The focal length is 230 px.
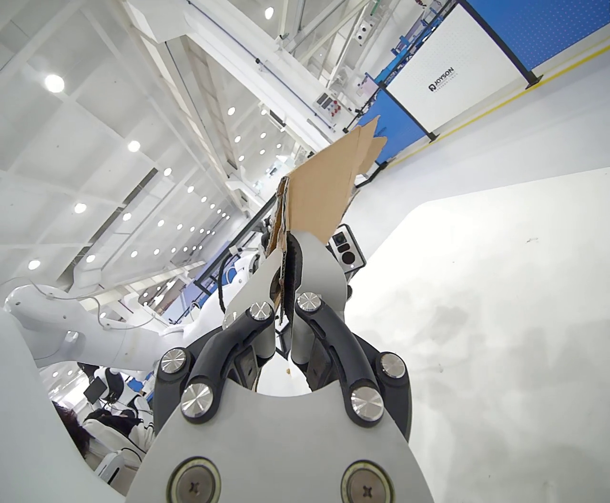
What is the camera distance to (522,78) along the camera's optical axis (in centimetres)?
213.6

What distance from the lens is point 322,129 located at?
3134 millimetres

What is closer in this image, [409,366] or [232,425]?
[232,425]

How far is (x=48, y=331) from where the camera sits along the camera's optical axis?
366 millimetres

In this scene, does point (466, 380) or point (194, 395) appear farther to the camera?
point (466, 380)

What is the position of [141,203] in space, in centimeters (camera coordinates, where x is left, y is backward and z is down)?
(298.1, -460.7, -83.0)

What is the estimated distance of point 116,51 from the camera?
8.303 feet

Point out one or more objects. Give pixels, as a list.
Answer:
- carton (324, 191)

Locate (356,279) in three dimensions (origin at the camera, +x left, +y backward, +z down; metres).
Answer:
(-0.195, -0.667, 0.104)

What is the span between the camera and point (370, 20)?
4.126m

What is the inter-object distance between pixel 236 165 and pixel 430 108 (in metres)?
4.244

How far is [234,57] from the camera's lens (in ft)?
8.833

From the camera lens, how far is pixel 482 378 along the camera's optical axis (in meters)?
0.229

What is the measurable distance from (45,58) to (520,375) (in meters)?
3.758

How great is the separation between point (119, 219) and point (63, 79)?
2666mm

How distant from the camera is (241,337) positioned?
7.7 cm

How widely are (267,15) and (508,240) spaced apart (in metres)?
5.130

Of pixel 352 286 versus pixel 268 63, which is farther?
pixel 268 63
